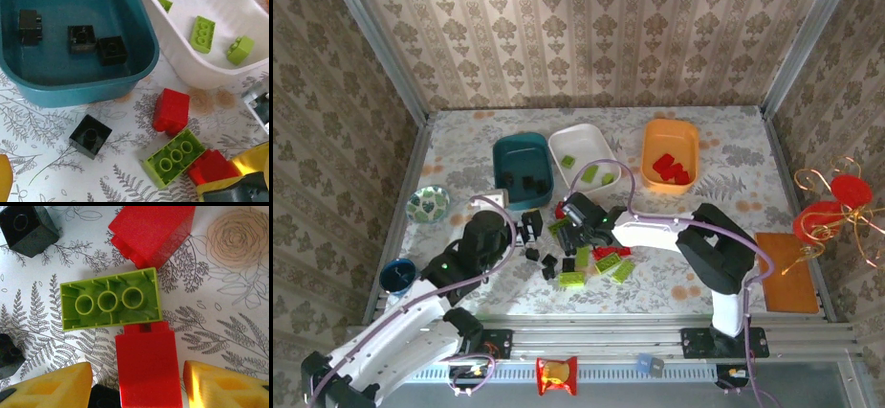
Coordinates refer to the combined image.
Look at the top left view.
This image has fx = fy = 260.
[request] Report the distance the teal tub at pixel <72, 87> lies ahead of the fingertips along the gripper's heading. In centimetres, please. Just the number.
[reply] 13.0
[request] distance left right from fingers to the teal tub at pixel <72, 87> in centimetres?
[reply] left by 5.7
